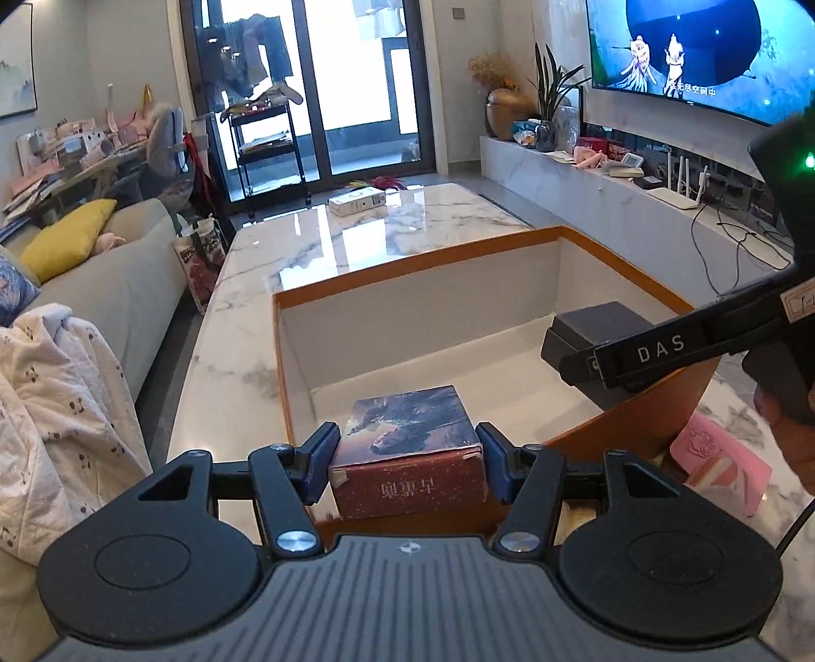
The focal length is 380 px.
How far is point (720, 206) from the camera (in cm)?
95.3
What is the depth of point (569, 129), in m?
1.693
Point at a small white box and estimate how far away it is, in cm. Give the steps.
Location: (366, 198)
Endpoints: (329, 209), (384, 193)
Size in pixels = √((384 − 329)² + (209 − 193)²) = 57 px
True size ≈ 12.8 cm
Distance from the camera = focal length × true size / size in pixels = 380 × 12.8 / 57 = 85.3 cm
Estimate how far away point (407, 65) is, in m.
2.295
